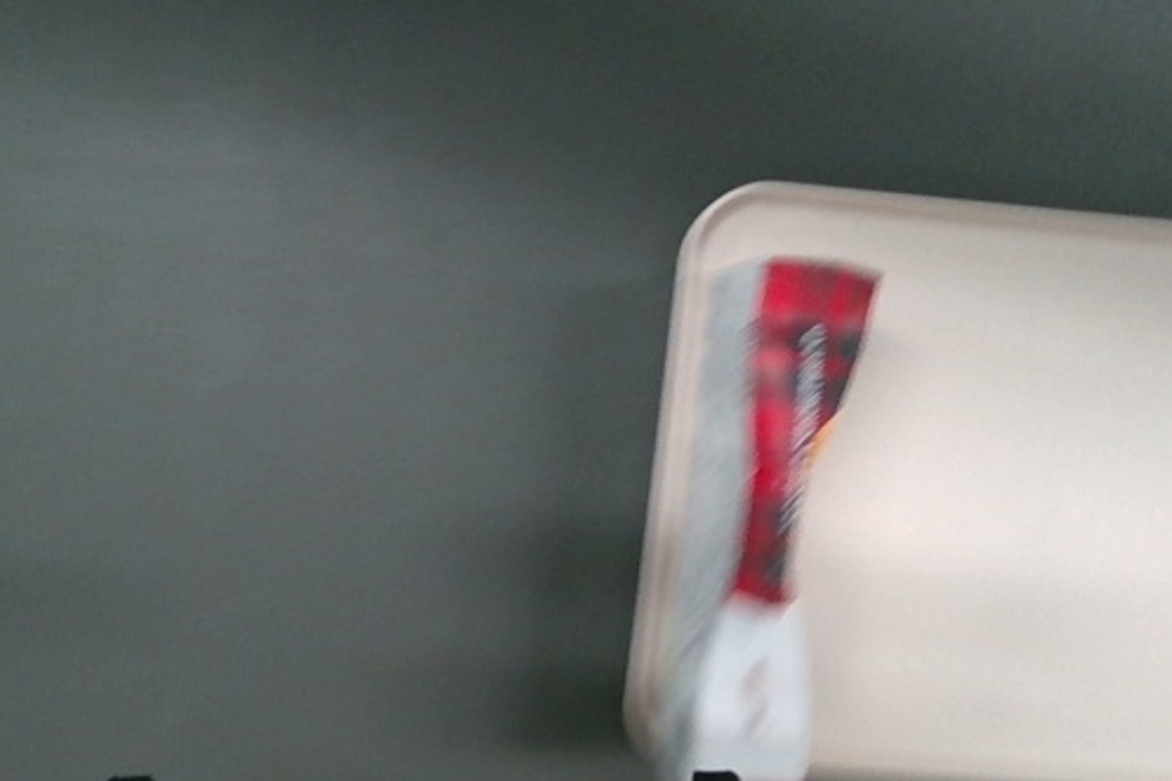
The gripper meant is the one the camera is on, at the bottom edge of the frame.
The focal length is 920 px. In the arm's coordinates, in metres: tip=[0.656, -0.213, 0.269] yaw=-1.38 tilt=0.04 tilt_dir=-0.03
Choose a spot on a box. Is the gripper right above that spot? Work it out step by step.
Box: at (786, 548)
Going straight down, the gripper lands at: (450, 528)
Gap right in the picture ≈ 0.124 m
Gap up in the picture ≈ 0.009 m, after correcting for the viewing angle (in raw pixels, the point is below the landing spot)
Picture right, in the arm's axes = (cos(yaw), sin(yaw)) = (cos(-1.38), sin(-1.38)) = (0.190, -0.982)
Picture up, in the arm's axes = (-sin(yaw), cos(yaw)) = (0.982, 0.190)
Move = gap right × picture right + gap up × picture up = 0.124 × (0.190, -0.982) + 0.009 × (0.982, 0.190) = (0.032, -0.120) m
Target = tip + move = (0.656, -0.213) + (0.032, -0.120) = (0.688, -0.333) m
Length of the move = √(0.032² + (-0.120)²) = 0.124 m
Lined up (within 0.02 m)? 0.124 ≥ 0.02, so no
